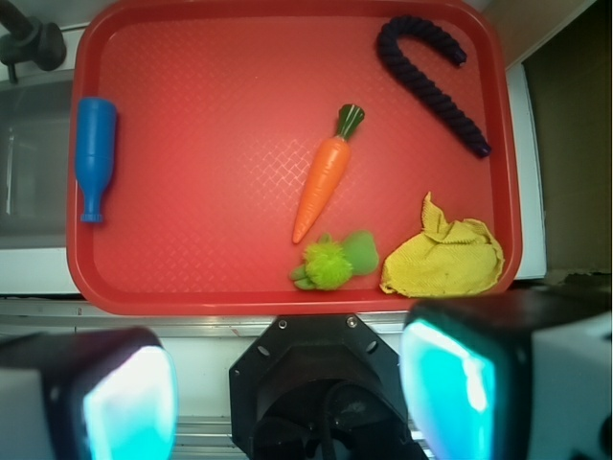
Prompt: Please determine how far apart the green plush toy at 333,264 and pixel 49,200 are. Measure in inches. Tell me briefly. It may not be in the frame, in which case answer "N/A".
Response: ~10.8 inches

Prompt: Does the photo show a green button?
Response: no

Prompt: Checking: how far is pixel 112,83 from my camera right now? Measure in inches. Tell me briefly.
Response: It's about 11.6 inches away.

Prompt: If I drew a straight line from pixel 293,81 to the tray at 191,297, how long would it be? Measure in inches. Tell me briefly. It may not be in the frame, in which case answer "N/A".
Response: 8.7 inches or so.

